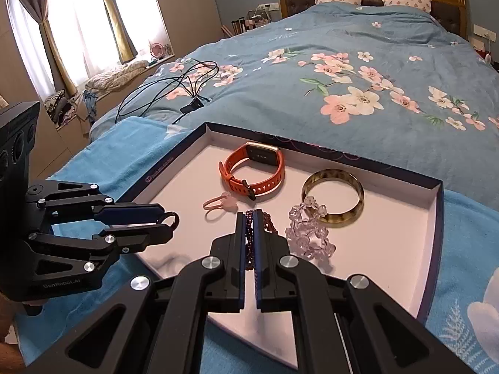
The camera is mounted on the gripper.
- in the image, relative to the tray at pixel (392, 244), is the orange watch at pixel (261, 152) left or right?
= left
- If the robot picked up the orange watch at pixel (261, 152) and set it down at the tray at pixel (392, 244), would the object move farther from the camera or closer to the camera?
= closer
- Given a 12 cm finger opening, is the orange watch at pixel (261, 152) narrow enough?
= yes
- Down or up in the picture: which way must the orange watch at pixel (261, 152) go to end up at the tray at pixel (392, 244)?
= down
